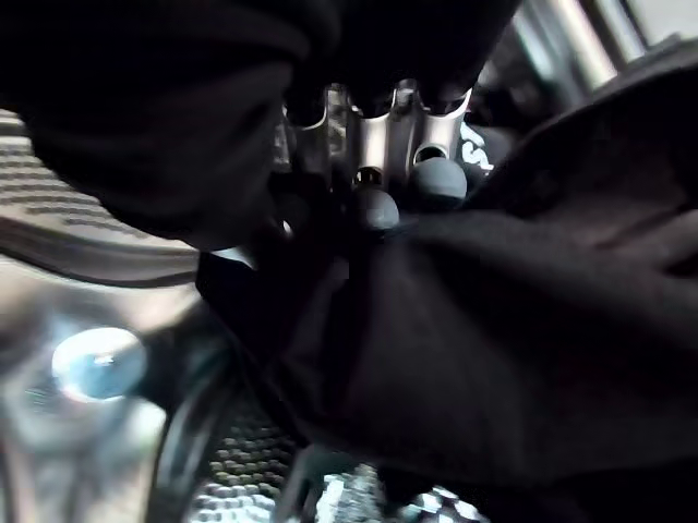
Next: pixel [264, 195] or pixel [674, 251], which is closer to the camera?

pixel [264, 195]

what is distance of pixel [597, 303] to the camera
Measure in inches. A rough figure will do.

3

Is the separation between pixel [567, 252] and the camera under 7 inches?

yes

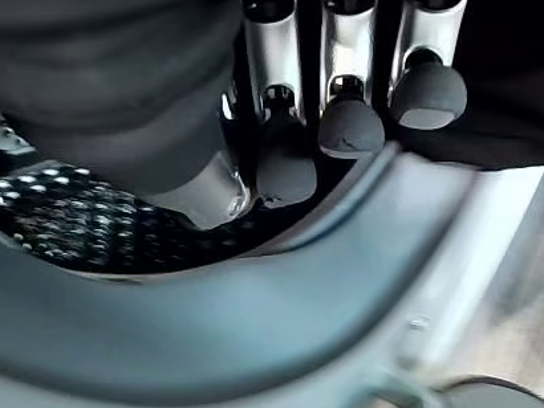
Next: pixel [112, 398] or pixel [189, 213], which is closer to the camera?

pixel [189, 213]

what is distance of pixel [520, 322] to the camera
Measure in inches. A rough figure will do.

17

Is the separation between pixel [357, 153] and the camera under 9 inches?

yes

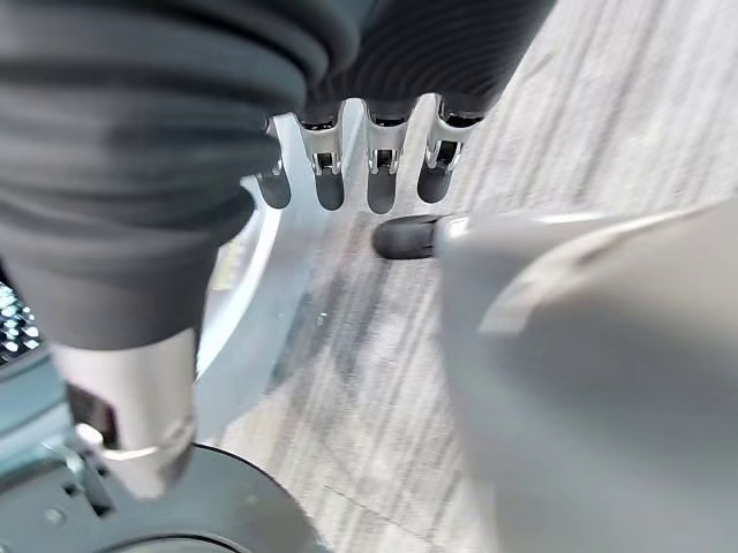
Next: pixel [66, 217] or pixel [25, 422], which is closer to the camera?

pixel [66, 217]

what is distance of pixel [189, 470] to the camera
Measure in inches. A rough figure will do.

12

Is the separation between pixel [230, 60] and the camera under 4 inches?

yes

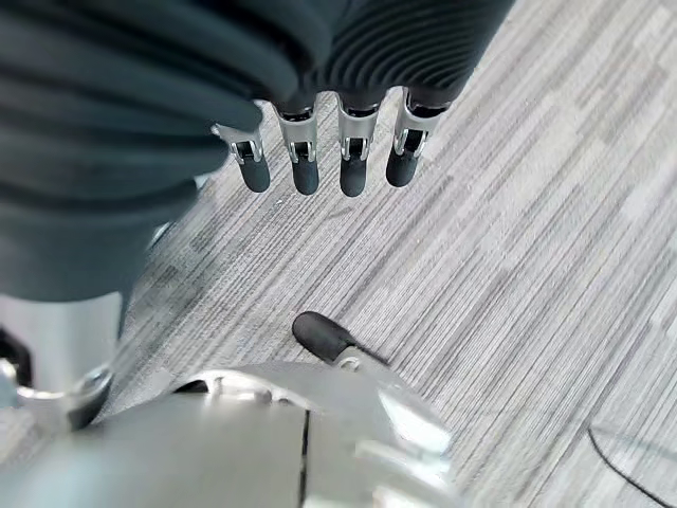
Next: pixel [68, 62] or pixel [488, 93], which is closer to the camera?

pixel [68, 62]

what is distance of pixel [595, 97] to the camera
Measure in inches. A rough figure will do.

24

Is the separation between pixel [579, 448] and the camera under 40 inches?

yes

